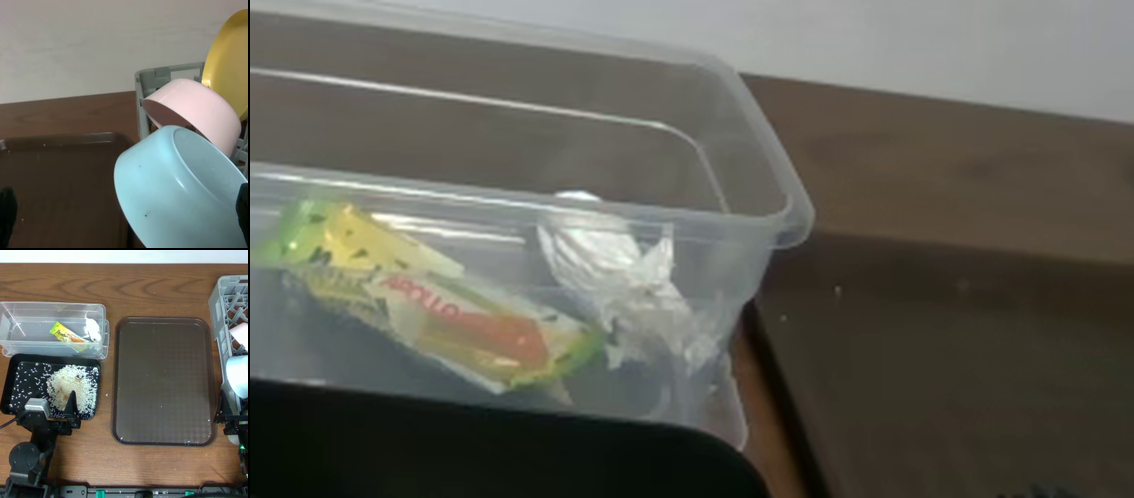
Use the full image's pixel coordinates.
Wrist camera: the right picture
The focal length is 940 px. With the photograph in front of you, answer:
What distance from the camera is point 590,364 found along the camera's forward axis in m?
0.302

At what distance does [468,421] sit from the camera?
0.270m

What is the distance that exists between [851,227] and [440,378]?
0.894 ft

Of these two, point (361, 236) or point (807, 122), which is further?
point (807, 122)

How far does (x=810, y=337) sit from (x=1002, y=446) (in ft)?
0.275

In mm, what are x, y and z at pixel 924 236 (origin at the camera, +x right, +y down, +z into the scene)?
(120, -8, 520)

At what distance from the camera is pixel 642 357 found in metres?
0.305

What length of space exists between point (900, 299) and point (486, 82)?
0.218 m

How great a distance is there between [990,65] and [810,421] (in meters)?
0.414

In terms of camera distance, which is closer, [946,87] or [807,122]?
[807,122]

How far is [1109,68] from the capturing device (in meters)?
0.714

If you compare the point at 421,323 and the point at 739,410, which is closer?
the point at 421,323

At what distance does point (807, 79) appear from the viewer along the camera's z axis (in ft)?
2.171

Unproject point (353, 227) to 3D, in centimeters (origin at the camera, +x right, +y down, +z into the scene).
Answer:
(-9.3, -0.6, 24.9)

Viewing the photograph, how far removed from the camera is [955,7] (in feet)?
2.152

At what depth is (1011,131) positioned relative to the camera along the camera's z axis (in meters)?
0.676

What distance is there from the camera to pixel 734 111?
346mm
